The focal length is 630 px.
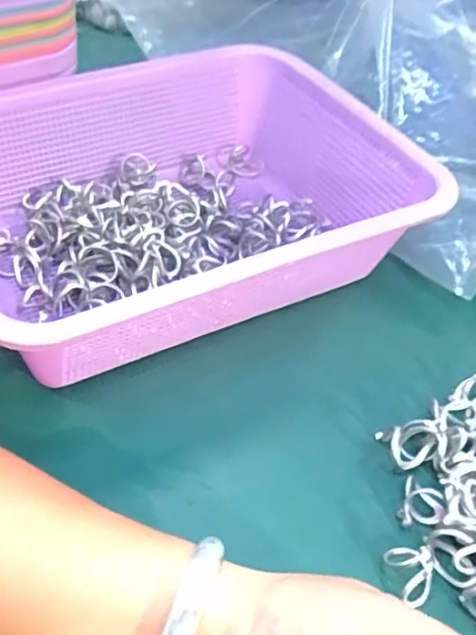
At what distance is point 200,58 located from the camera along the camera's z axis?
48.8cm

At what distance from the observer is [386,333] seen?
434mm

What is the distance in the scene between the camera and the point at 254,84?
51.8 cm

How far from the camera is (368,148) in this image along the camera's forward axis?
0.475 m

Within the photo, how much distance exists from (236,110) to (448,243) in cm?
19.5

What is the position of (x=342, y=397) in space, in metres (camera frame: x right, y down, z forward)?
(0.062, 0.049, 0.389)

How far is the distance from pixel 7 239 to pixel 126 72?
0.485ft

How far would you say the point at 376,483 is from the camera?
351 millimetres

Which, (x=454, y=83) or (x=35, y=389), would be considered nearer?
(x=35, y=389)

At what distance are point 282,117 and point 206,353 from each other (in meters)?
0.228

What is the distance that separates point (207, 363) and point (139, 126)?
0.683 ft

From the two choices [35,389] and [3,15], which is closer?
[35,389]

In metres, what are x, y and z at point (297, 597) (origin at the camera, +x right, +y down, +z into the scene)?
(0.021, 0.098, 0.218)

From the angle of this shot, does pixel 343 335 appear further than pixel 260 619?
Yes

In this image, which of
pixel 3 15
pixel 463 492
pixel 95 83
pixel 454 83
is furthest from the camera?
pixel 454 83

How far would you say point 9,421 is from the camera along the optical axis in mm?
344

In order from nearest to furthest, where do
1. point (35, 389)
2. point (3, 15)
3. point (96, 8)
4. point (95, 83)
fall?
point (35, 389)
point (3, 15)
point (95, 83)
point (96, 8)

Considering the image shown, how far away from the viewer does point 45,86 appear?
439mm

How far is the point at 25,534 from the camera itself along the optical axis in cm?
23.2

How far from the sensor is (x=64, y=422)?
0.348m

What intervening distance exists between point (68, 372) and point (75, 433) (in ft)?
0.114

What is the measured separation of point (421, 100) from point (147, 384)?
11.63 inches

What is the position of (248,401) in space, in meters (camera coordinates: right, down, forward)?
(0.006, 0.050, 0.372)
